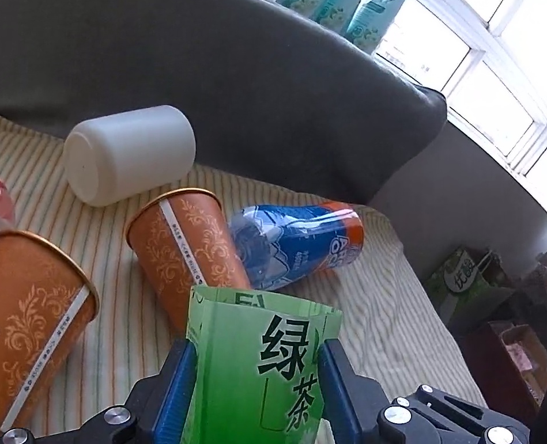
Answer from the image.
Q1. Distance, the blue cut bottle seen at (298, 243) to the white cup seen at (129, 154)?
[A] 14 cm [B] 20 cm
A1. [A] 14 cm

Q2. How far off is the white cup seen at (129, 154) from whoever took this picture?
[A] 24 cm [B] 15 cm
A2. [A] 24 cm

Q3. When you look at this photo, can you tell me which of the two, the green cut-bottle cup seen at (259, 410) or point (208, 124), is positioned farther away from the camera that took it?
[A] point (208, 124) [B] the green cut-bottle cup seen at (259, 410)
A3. [A] point (208, 124)

